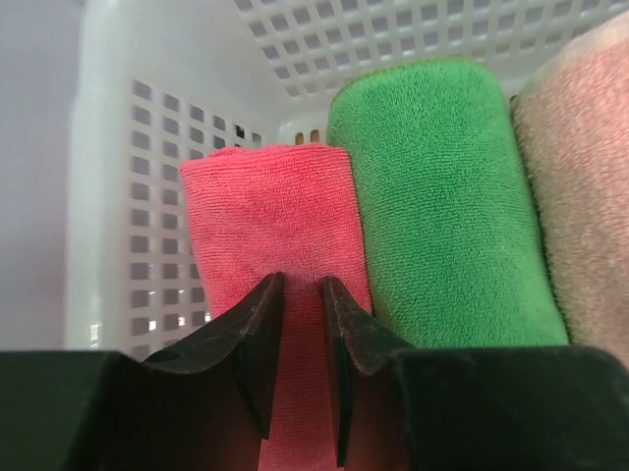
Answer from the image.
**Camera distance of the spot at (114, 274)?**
5.2 inches

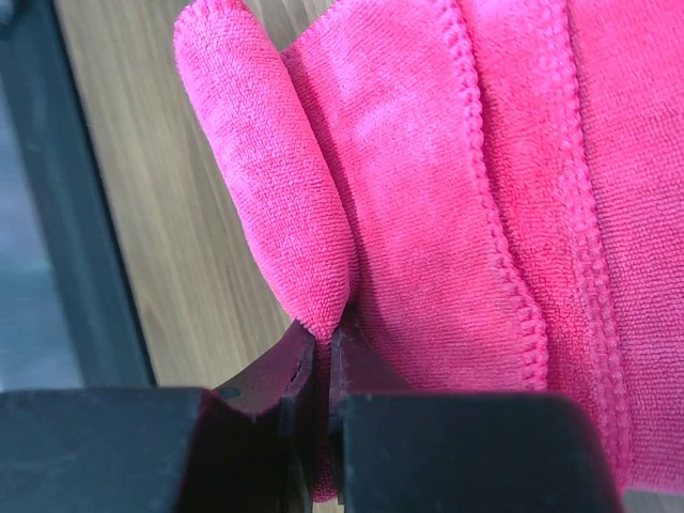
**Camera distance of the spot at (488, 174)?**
4.5 inches

